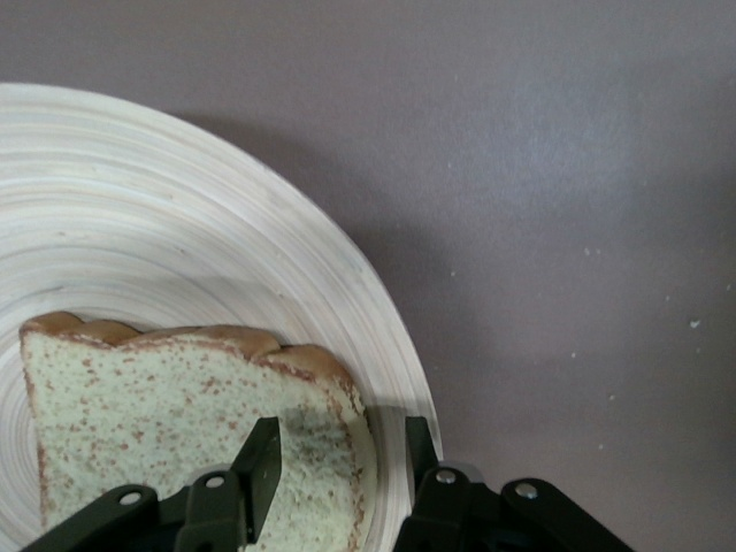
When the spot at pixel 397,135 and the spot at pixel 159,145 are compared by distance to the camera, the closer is the spot at pixel 159,145.
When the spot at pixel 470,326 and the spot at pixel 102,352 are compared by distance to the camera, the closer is the spot at pixel 102,352.
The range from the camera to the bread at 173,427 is 171 millimetres.
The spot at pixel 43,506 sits 186 millimetres from the camera.
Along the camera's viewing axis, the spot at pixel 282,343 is 175 millimetres out.
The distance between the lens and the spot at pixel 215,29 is 185 millimetres.
